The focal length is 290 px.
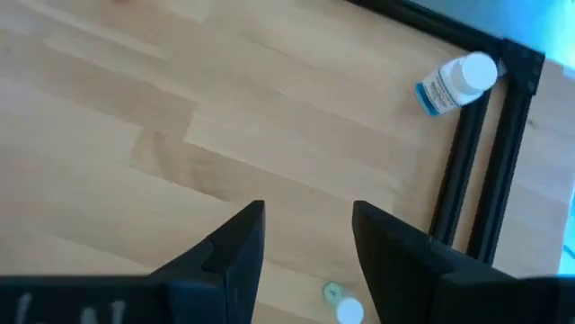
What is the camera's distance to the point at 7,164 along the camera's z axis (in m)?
0.31

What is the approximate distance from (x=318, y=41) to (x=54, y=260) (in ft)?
1.27

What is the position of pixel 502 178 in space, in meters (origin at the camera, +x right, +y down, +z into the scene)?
(0.268, 0.022, 0.359)

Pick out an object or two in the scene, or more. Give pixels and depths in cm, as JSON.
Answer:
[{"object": "blue label", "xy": [427, 99], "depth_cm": 35.7}, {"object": "small pale green bottle", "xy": [340, 307], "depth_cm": 27.7}]

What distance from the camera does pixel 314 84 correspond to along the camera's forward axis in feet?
1.18

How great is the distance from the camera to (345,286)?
339 mm

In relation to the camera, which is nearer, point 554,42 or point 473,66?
point 473,66

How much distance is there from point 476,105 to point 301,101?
227 mm

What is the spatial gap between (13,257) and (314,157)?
339 mm

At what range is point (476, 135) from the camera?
367mm

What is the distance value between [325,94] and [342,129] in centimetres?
4.8

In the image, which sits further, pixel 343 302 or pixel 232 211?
pixel 232 211

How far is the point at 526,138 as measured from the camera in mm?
378

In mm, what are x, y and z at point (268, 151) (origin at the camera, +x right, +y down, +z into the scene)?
(-23, -11, 344)

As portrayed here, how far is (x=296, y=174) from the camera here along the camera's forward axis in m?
0.35

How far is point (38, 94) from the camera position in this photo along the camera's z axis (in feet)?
1.05

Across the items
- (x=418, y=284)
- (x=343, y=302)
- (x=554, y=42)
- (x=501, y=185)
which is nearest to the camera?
(x=418, y=284)

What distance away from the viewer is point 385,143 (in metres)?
0.36
